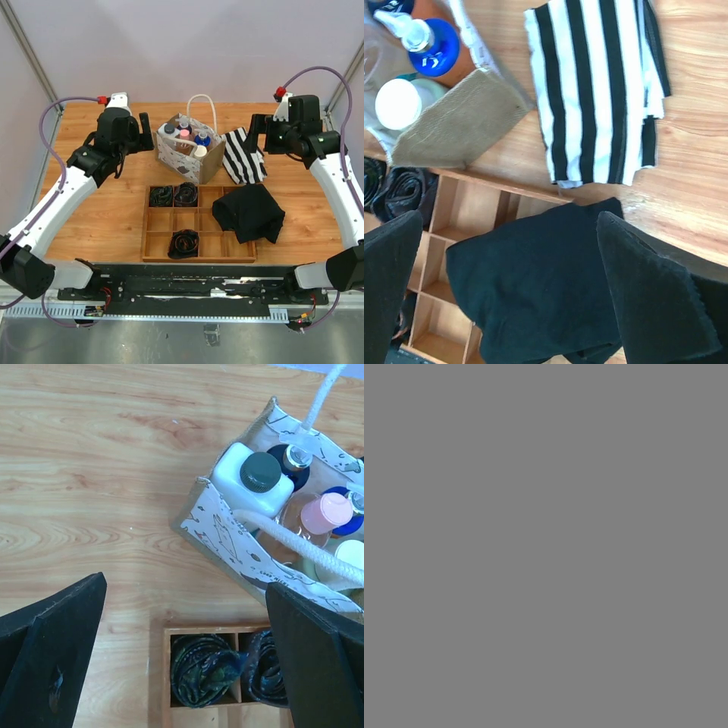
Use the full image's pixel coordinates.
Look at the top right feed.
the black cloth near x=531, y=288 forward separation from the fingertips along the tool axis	2.9cm
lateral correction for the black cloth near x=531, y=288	1.7cm right
